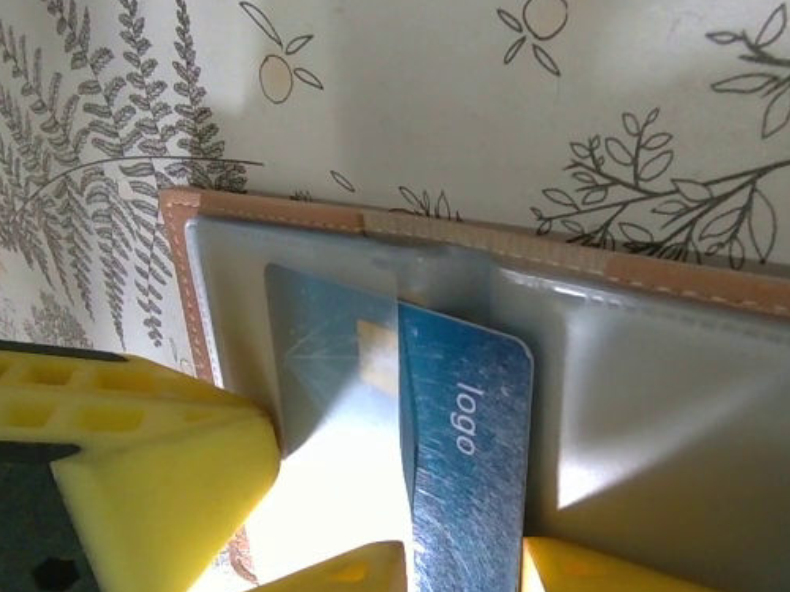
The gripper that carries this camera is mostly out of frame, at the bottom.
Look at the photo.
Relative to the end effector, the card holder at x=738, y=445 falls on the right.
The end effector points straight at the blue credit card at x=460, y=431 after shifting 0.0in left and 0.8in up.
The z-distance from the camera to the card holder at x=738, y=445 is 2.8in.
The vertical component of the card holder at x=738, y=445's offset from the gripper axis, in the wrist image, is 1.2in up.
